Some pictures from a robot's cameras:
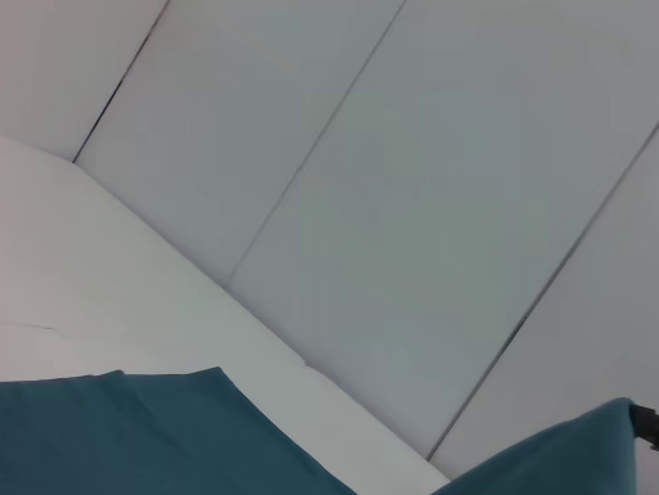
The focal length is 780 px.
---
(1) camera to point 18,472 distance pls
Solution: 43.2 cm
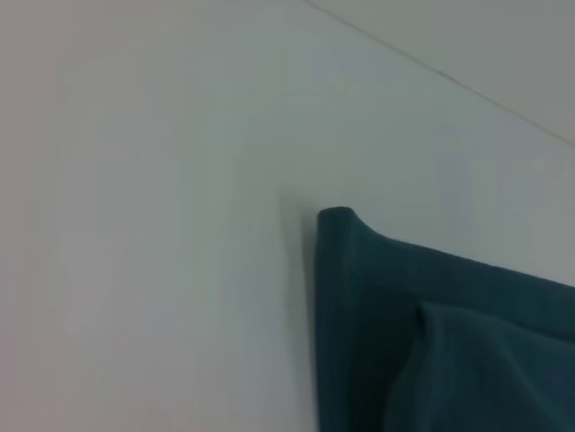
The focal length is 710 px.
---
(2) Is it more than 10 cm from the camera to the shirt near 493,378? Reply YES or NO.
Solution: YES
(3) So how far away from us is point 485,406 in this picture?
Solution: 25.2 cm
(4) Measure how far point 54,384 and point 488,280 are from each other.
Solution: 17.8 cm
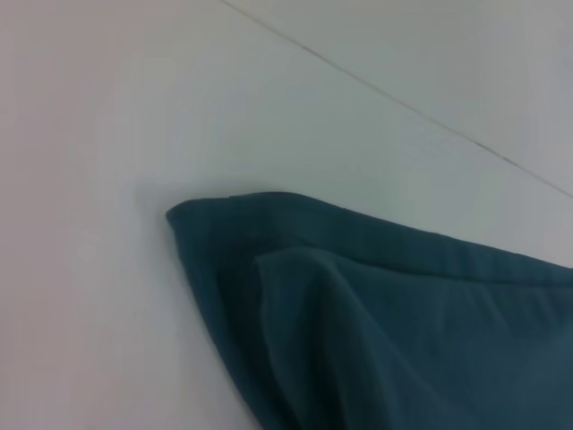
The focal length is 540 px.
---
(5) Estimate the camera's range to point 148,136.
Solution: 22.2 cm
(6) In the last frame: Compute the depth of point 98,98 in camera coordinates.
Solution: 21.6 cm
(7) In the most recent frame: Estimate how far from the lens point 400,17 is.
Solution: 39.6 cm
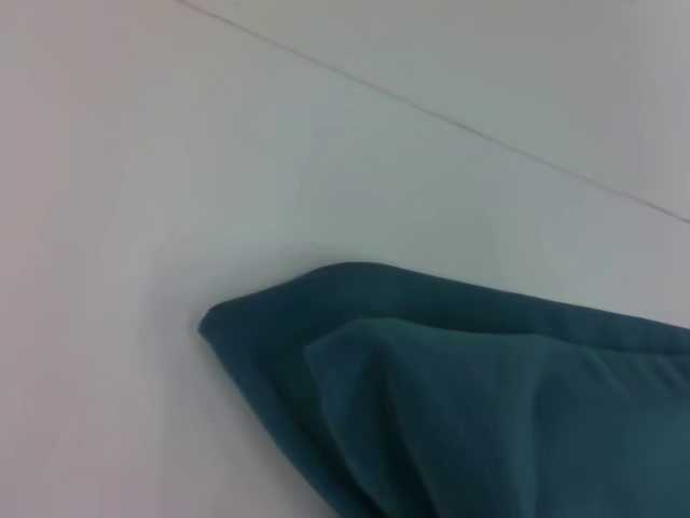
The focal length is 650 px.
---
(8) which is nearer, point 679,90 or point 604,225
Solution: point 604,225
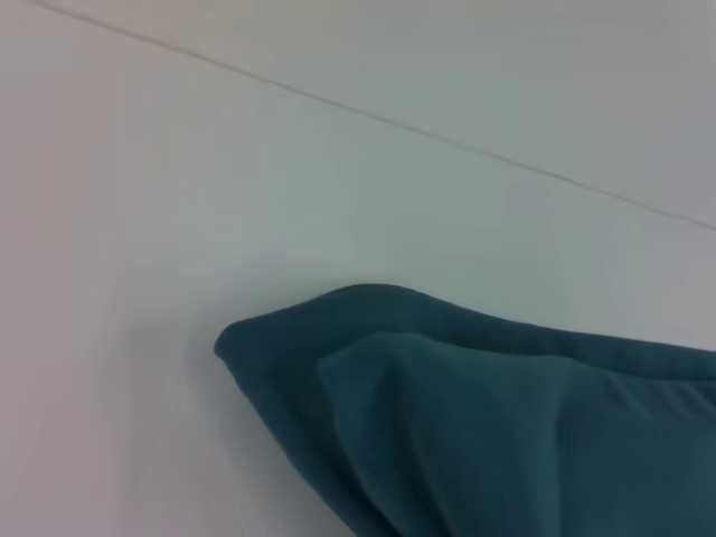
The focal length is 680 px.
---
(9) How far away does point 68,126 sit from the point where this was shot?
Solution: 27.8 cm
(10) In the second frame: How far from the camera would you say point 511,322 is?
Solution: 28.4 cm
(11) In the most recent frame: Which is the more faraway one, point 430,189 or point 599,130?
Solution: point 599,130
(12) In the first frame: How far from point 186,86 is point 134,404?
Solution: 73.5 cm
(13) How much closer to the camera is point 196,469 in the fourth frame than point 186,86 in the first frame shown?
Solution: 102.5 cm
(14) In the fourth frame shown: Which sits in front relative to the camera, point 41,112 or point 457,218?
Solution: point 41,112
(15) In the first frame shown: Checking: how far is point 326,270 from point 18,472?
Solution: 66.2 cm
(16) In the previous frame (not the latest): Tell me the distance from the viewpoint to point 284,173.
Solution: 27.8 cm
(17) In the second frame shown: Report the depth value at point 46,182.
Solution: 20.8 cm
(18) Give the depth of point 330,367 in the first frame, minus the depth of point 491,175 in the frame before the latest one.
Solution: 68.7 cm
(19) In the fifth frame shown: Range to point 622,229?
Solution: 39.2 cm
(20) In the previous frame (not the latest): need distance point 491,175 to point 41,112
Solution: 21.9 cm
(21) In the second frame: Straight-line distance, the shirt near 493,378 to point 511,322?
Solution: 3.3 cm
